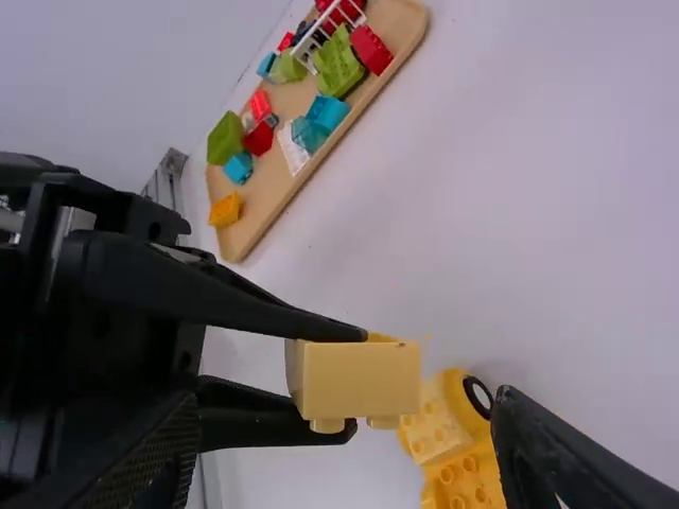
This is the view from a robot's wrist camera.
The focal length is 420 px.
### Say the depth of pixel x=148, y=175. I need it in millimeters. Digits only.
829

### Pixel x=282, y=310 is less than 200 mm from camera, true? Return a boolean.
True

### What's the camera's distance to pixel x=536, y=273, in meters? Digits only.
0.265

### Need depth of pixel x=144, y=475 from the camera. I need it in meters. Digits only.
0.071

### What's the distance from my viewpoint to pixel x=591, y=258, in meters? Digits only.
0.244

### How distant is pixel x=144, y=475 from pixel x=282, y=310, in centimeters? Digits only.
5.6

